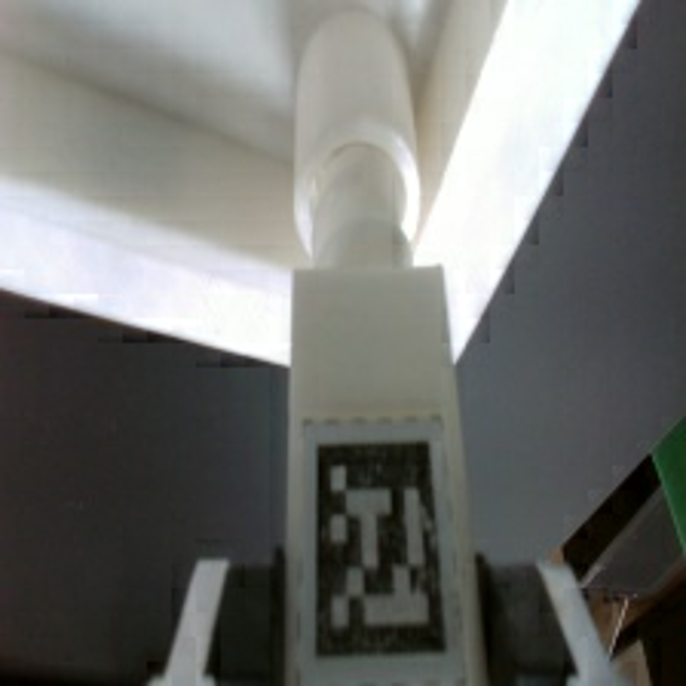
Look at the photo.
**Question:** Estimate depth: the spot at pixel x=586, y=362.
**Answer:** About 21.4 cm.

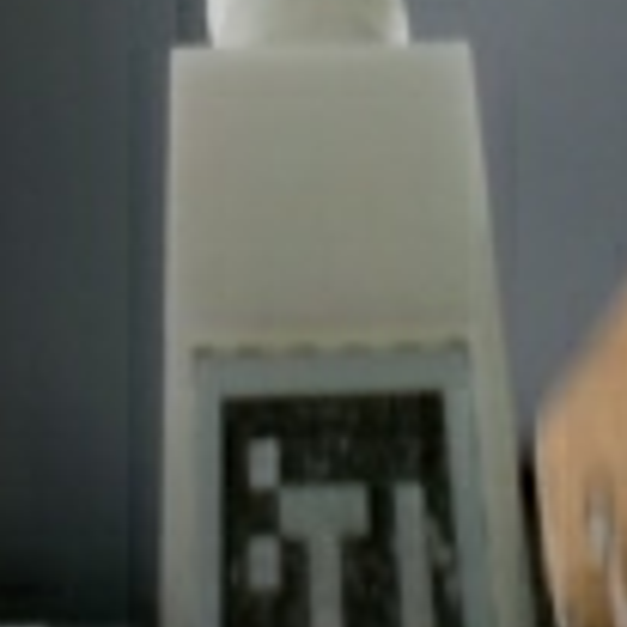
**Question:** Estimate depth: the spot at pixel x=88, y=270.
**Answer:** About 37.0 cm.

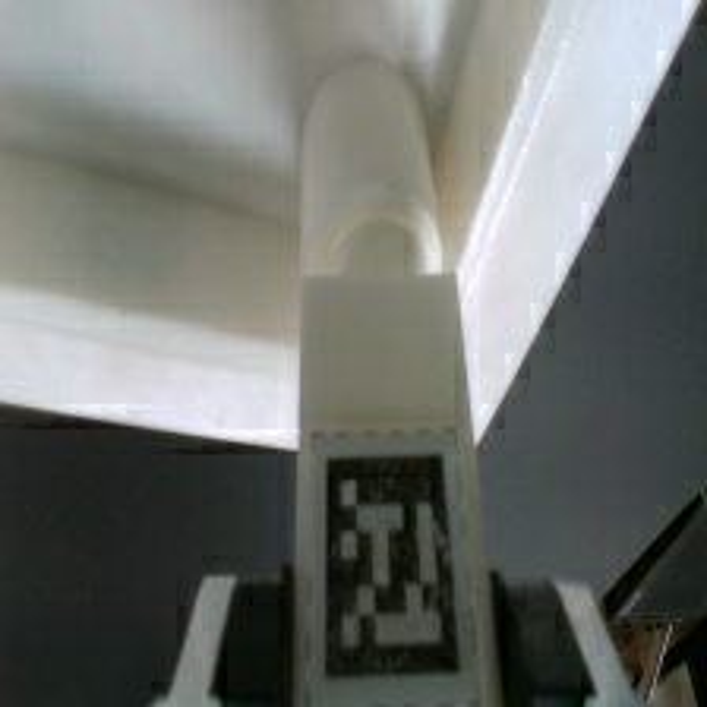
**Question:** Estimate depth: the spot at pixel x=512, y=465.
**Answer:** About 21.7 cm.

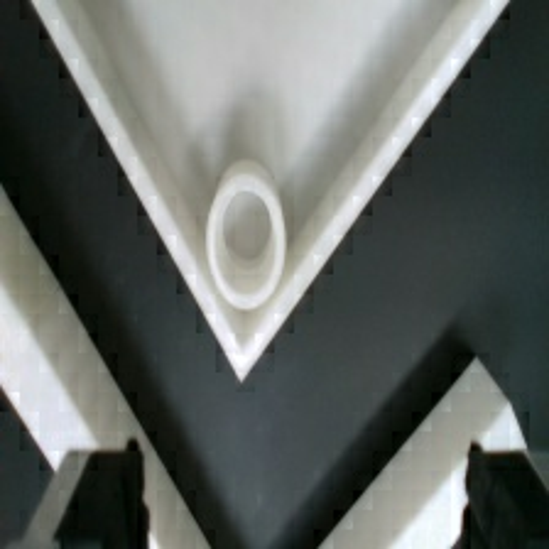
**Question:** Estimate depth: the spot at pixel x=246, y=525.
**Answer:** About 21.1 cm.

